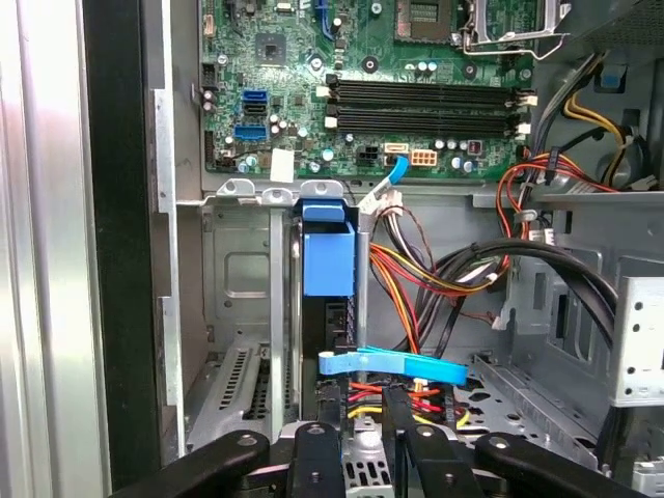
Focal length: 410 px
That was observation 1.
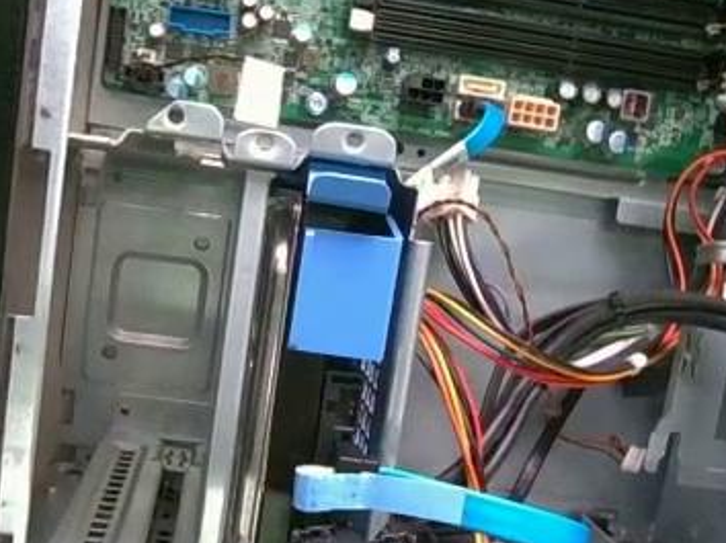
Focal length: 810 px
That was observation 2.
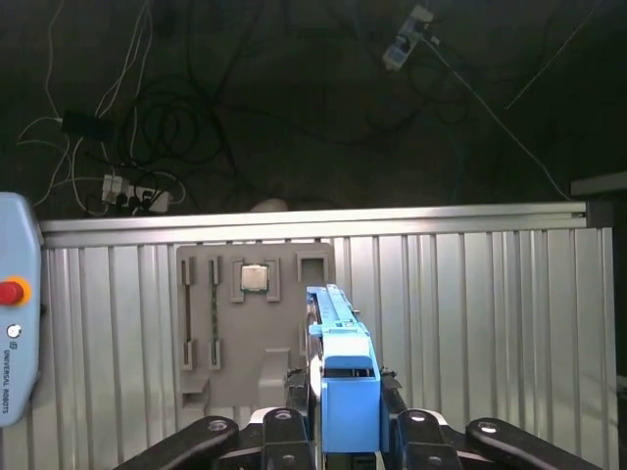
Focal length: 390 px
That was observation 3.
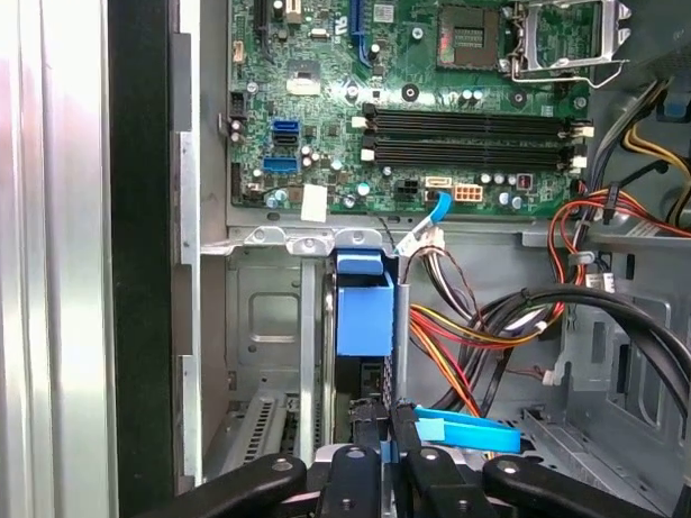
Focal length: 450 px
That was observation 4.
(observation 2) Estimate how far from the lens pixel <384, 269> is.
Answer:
about 17.2 centimeters
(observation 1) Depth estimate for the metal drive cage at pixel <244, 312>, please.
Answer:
about 32.8 centimeters
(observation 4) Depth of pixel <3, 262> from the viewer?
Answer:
about 31.2 centimeters
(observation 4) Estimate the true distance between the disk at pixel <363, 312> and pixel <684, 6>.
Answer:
about 24.6 centimeters
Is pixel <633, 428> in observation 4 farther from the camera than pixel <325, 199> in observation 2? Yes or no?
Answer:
yes
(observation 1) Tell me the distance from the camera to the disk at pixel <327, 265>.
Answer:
about 17.3 centimeters
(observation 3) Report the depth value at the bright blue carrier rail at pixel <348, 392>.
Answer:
about 13.7 centimeters
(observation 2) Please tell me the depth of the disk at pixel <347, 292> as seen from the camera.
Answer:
about 17.2 centimeters
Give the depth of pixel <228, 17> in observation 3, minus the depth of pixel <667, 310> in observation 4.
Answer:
107.6 centimeters
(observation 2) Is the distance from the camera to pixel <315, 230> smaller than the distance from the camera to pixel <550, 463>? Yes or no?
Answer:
yes
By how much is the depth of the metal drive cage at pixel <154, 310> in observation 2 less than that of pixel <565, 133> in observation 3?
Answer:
104.5 centimeters
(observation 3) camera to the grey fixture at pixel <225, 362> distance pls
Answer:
about 51.8 centimeters
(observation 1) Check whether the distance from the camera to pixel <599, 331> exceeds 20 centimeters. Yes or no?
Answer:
yes
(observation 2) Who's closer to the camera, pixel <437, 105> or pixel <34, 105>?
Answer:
pixel <34, 105>
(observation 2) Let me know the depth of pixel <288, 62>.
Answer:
about 29.8 centimeters
